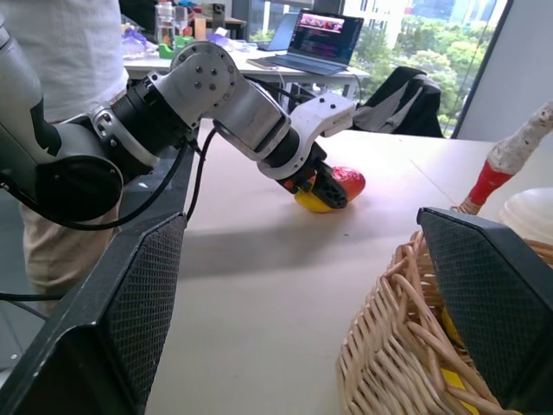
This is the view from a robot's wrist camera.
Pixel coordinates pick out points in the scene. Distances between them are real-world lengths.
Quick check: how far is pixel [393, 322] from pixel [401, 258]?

4.7 cm

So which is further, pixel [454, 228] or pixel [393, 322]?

pixel [393, 322]

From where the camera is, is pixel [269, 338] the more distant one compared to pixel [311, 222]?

no

